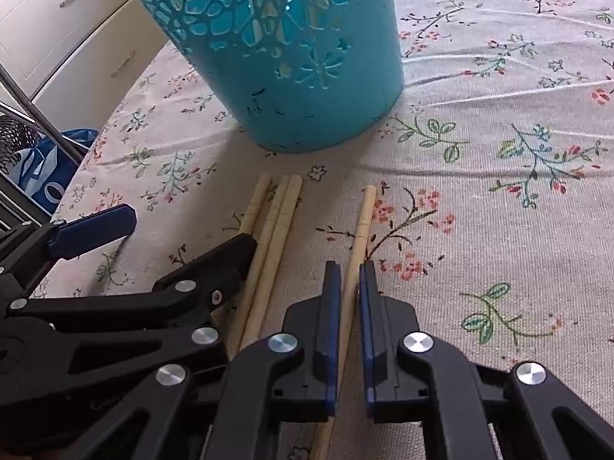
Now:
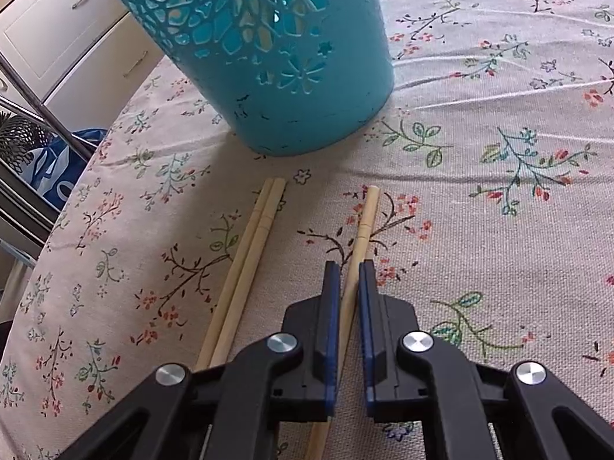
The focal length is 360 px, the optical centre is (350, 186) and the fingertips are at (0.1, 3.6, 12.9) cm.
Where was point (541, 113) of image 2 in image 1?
[552, 111]
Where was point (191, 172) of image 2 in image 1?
[195, 171]
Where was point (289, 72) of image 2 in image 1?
[308, 65]
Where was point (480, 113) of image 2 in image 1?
[493, 110]
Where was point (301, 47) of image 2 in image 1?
[321, 41]
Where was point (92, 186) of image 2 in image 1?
[87, 186]
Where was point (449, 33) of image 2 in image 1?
[456, 32]
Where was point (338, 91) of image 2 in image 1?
[353, 87]
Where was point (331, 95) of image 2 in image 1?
[347, 90]
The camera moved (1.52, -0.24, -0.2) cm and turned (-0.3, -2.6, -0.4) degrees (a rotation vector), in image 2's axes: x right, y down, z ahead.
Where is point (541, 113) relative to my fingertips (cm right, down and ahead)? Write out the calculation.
Match in image 1: (552, 111)
Lens distortion: too large to triangulate
Estimated depth ~ 14.7 cm
Right of the camera ~ 8.8 cm
Down from the camera ~ -3.4 cm
Offset = (right, down, depth) - fingertips = (8.8, -3.4, 14.7) - (0.1, 3.6, 12.9) = (8.7, -7.0, 1.8) cm
Is that point where the fingertips would close? no
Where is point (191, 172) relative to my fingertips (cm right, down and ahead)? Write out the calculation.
Match in image 1: (195, 171)
Lens distortion: too large to triangulate
Estimated depth ~ 20.7 cm
Right of the camera ~ -9.8 cm
Down from the camera ~ -0.9 cm
Offset = (right, down, depth) - fingertips = (-9.8, -0.9, 20.7) - (0.1, 3.6, 12.9) = (-9.9, -4.5, 7.8) cm
Is that point where the fingertips would close? no
